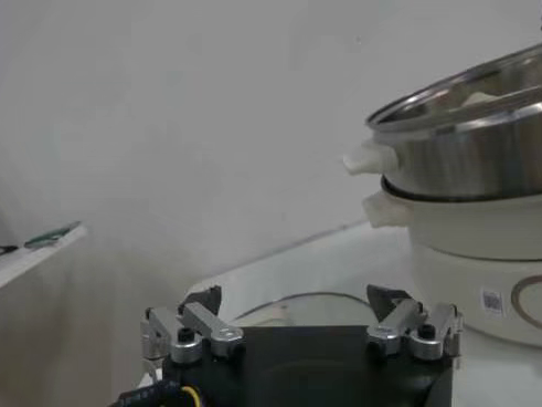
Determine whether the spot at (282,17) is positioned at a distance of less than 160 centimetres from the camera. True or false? true
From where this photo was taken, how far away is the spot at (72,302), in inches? approximately 32.3 inches
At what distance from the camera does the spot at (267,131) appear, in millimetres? approximately 701 millimetres
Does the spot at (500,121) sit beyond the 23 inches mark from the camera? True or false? false
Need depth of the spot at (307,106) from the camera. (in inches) approximately 26.9 inches
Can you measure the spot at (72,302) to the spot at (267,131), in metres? approximately 0.586 metres
